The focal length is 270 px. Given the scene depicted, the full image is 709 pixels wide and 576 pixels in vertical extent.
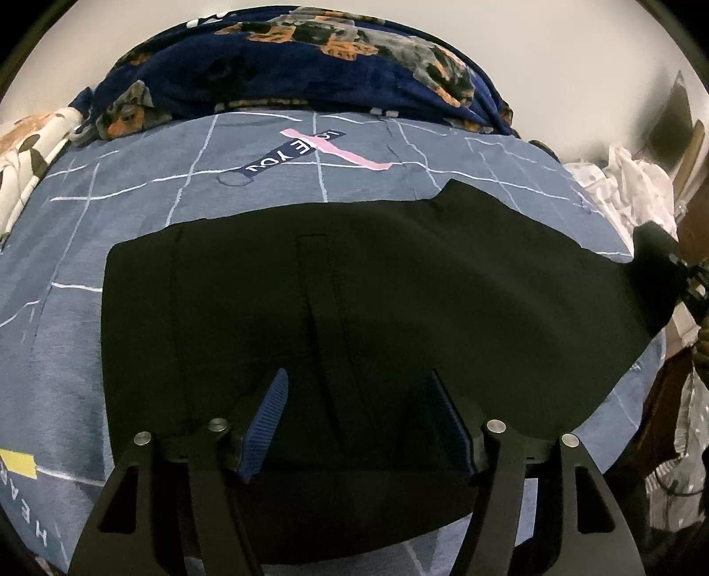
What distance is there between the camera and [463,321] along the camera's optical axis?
0.474 ft

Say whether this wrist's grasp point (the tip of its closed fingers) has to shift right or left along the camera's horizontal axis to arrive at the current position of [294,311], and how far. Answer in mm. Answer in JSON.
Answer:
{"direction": "left", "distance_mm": 28}

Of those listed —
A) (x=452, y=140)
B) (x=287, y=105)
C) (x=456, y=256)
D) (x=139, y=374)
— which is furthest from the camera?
(x=452, y=140)

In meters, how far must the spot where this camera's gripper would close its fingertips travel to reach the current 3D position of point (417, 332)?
0.04

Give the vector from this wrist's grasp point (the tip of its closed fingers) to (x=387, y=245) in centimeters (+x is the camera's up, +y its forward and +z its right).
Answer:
(6.6, 2.4, 1.9)

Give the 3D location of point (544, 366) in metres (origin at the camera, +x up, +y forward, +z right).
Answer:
(-0.044, 0.144, 0.124)

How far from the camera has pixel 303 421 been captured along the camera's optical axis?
0.341 feet

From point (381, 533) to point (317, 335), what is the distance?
0.312ft

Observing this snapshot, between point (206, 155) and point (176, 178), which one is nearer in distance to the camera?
point (176, 178)

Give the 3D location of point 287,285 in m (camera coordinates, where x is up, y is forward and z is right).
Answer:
(0.007, 0.128, -0.032)

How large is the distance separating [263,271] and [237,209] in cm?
8.9

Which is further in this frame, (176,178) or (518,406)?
(176,178)

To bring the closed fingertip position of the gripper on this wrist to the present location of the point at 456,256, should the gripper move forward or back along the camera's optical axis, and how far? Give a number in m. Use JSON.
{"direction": "forward", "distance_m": 0.037}

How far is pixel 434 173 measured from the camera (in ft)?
0.89

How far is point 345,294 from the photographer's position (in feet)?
0.43

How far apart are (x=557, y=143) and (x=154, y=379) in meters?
1.15

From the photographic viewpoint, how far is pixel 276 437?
0.322ft

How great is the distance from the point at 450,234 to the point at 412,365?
110mm

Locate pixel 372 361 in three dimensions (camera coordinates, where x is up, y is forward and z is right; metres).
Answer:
(-0.028, 0.121, 0.008)

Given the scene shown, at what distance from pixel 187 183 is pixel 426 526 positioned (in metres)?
0.29

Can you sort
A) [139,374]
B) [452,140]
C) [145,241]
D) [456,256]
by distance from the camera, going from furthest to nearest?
[452,140] → [456,256] → [145,241] → [139,374]

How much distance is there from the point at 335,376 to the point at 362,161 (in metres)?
0.22

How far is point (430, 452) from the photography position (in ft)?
0.35

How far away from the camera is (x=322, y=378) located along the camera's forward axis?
11.3cm

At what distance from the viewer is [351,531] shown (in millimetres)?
82

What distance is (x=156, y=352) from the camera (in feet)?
0.32

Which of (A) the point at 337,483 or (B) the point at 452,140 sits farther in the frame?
(B) the point at 452,140
